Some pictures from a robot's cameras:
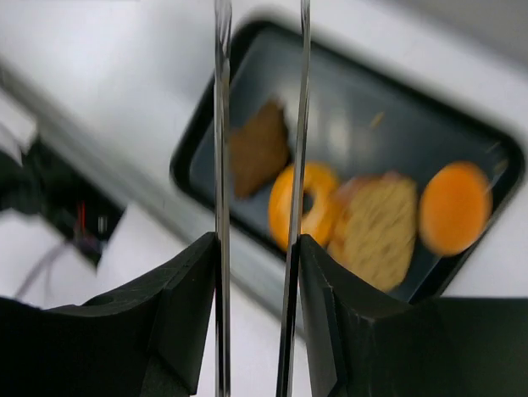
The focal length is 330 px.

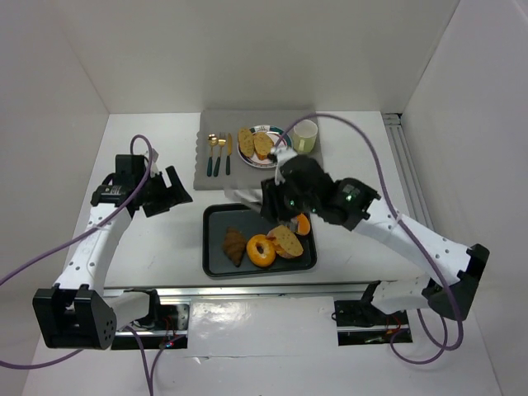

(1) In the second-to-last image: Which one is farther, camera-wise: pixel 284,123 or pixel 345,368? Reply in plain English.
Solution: I'd go with pixel 284,123.
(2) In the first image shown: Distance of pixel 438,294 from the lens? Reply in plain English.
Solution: The depth is 33.2 cm.
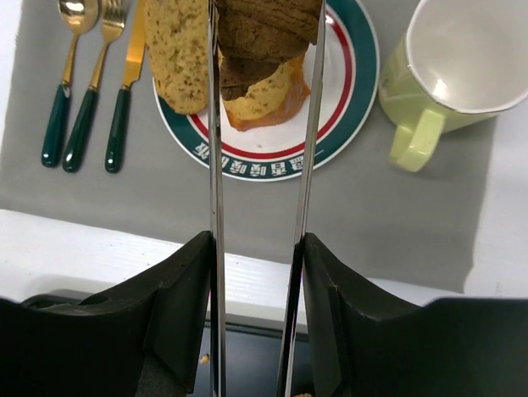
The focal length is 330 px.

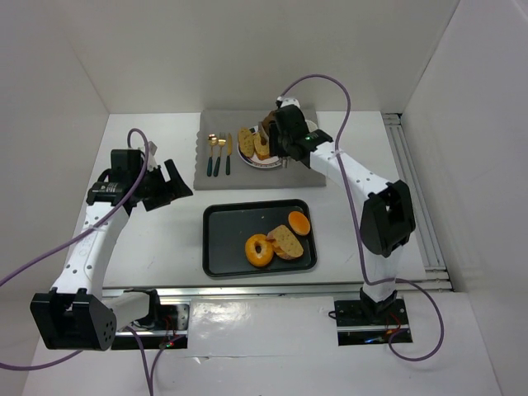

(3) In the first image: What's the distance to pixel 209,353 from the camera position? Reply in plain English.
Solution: Somewhere near 43.9 cm.
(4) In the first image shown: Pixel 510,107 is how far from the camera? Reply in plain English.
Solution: Its depth is about 32.1 cm.
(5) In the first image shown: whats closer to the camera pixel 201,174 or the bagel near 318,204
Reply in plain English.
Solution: I'd say the bagel near 318,204.
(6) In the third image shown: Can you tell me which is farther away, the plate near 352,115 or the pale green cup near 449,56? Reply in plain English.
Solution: I think the plate.
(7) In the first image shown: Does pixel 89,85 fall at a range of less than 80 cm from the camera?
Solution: Yes
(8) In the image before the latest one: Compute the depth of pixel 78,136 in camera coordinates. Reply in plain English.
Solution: 32.7 cm from the camera.
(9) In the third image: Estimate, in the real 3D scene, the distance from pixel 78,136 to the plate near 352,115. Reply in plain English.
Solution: Close to 26.2 cm.
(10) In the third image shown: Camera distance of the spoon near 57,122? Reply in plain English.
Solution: It's 32.8 cm away.
